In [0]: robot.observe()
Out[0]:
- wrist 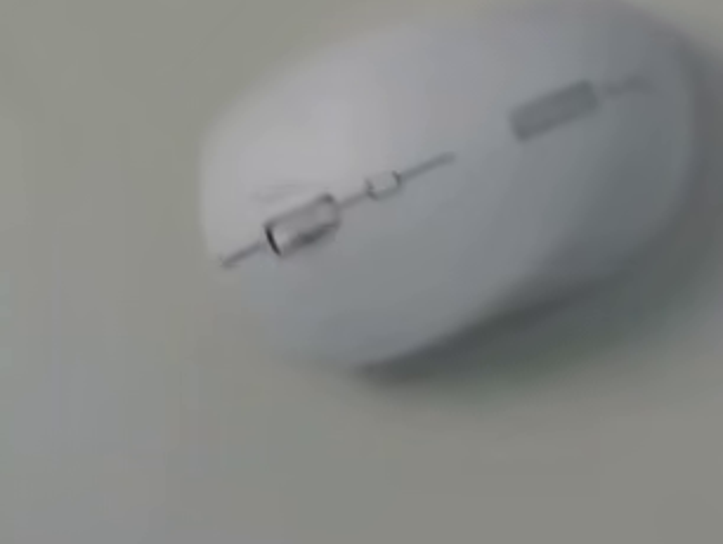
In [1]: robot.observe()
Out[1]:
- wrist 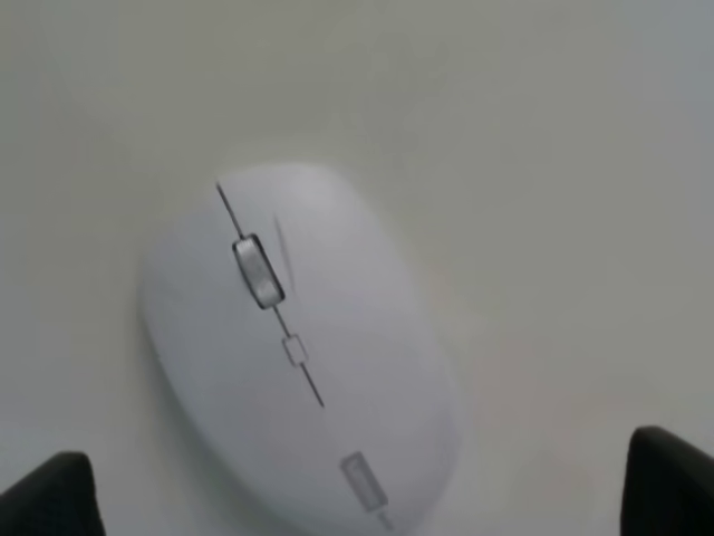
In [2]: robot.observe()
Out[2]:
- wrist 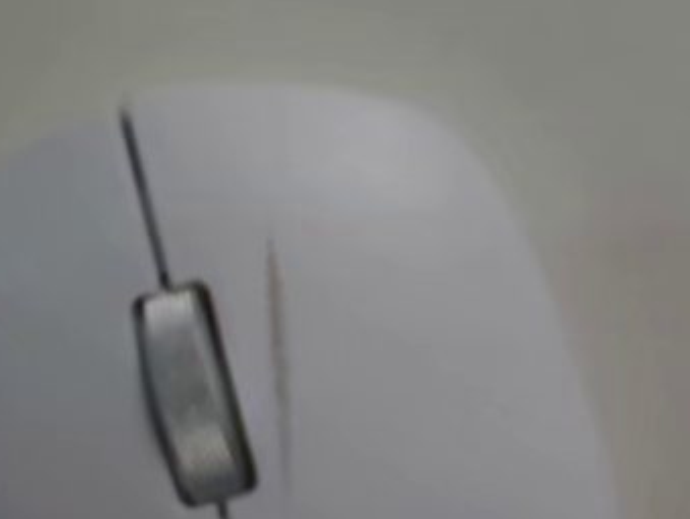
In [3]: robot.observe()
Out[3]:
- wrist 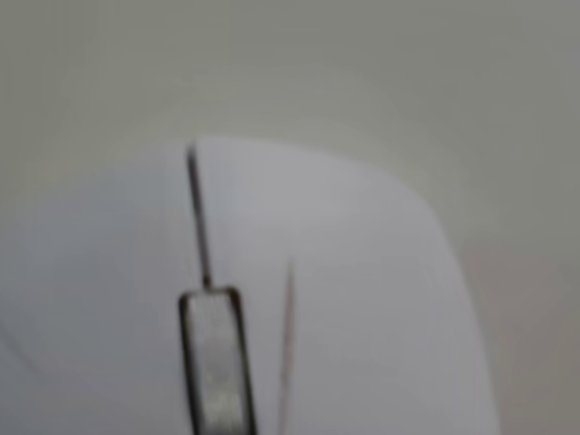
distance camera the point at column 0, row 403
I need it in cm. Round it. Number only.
9
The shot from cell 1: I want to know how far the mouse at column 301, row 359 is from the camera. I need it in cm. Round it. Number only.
15
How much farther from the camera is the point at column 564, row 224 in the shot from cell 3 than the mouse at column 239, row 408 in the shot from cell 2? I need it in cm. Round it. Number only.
2
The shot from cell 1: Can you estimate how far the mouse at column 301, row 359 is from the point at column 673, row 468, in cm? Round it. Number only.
8
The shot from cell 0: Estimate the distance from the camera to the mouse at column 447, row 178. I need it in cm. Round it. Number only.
27
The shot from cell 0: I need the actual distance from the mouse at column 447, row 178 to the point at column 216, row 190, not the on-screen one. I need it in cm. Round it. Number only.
5
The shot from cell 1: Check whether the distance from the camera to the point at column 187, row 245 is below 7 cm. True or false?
False
